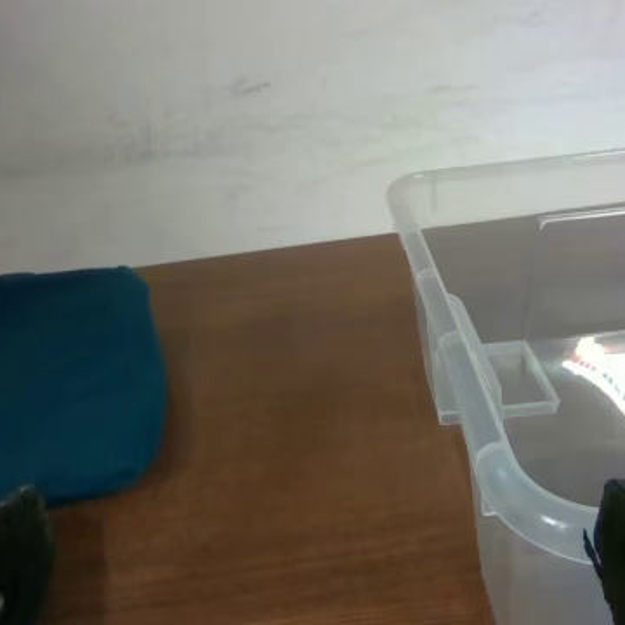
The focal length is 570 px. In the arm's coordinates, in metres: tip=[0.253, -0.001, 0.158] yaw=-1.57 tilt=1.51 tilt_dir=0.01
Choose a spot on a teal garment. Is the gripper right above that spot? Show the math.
Teal garment: at (32, 401)
Where the gripper would land: below the picture
Offset right in the picture ≈ -0.206 m
Offset up in the picture ≈ 0.219 m
Picture right, in the arm's axes = (cos(yaw), sin(yaw)) = (cos(-1.57), sin(-1.57)) = (0.001, -1.000)
Picture up, in the arm's axes = (-sin(yaw), cos(yaw)) = (1.000, 0.001)
Move = offset right · picture right + offset up · picture up = -0.206 · (0.001, -1.000) + 0.219 · (1.000, 0.001) = (0.219, 0.206) m
New position = tip + move = (0.253, -0.001) + (0.219, 0.206) = (0.472, 0.205) m
Distance to move = √(0.219² + 0.206²) = 0.301 m
Lined up (within 0.02 m)? 0.301 ≥ 0.02, so no
